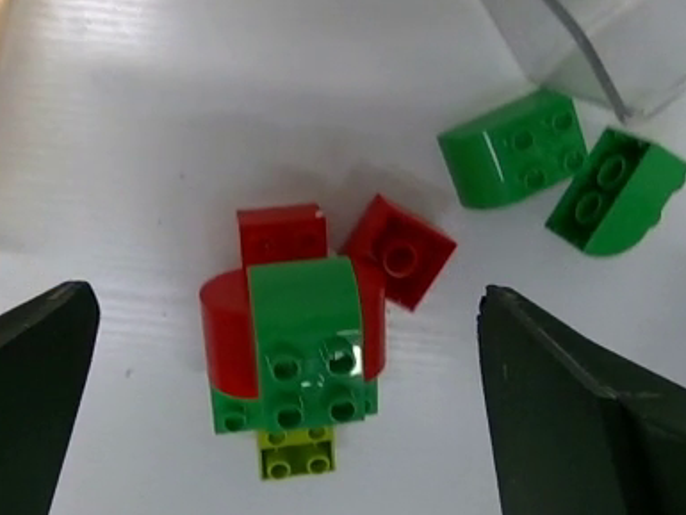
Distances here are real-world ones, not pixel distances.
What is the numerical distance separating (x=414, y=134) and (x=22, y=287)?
0.160 m

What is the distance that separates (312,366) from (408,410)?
119mm

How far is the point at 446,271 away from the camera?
0.961 feet

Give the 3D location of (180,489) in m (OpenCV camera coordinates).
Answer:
(-0.071, 0.101, 0.305)

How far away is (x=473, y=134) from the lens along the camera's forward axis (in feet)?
0.844

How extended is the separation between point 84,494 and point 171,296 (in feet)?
0.326

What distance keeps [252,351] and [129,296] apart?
0.072m

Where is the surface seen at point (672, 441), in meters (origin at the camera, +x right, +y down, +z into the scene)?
(0.031, 0.017, 0.069)

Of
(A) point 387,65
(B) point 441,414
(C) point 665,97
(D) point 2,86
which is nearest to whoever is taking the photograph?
(D) point 2,86

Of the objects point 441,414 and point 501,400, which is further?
point 441,414

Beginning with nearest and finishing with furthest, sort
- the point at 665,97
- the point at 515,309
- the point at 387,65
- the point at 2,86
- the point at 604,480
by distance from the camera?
the point at 604,480
the point at 515,309
the point at 2,86
the point at 387,65
the point at 665,97

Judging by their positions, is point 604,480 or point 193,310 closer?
point 604,480

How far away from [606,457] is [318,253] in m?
0.179

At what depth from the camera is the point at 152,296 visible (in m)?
0.271

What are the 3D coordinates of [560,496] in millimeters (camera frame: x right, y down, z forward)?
(29, 32, 97)

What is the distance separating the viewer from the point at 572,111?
0.255 metres

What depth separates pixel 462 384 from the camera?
0.314 metres

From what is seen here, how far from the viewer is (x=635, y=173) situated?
25.9 cm

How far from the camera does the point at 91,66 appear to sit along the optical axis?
0.236 metres

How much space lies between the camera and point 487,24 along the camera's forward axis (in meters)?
0.259

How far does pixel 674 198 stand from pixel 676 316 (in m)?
0.057

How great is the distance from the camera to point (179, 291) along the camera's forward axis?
0.272m

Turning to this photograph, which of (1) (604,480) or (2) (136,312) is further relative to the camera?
(2) (136,312)
